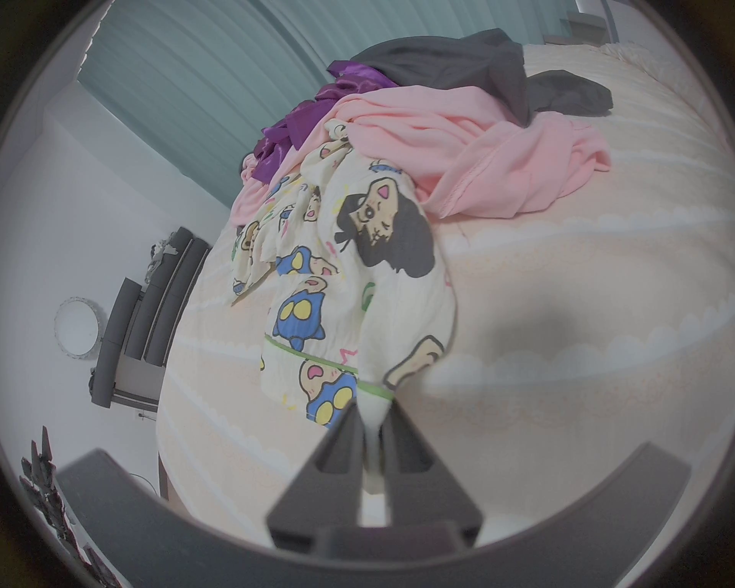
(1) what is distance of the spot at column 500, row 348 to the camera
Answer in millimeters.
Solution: 77 millimeters
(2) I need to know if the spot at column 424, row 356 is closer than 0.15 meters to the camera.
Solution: Yes
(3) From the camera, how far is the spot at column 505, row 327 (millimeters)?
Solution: 80 millimeters
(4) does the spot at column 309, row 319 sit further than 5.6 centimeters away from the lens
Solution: Yes
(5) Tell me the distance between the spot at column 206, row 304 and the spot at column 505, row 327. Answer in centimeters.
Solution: 41.4 centimeters
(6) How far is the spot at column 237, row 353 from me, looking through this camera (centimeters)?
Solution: 17.7 centimeters
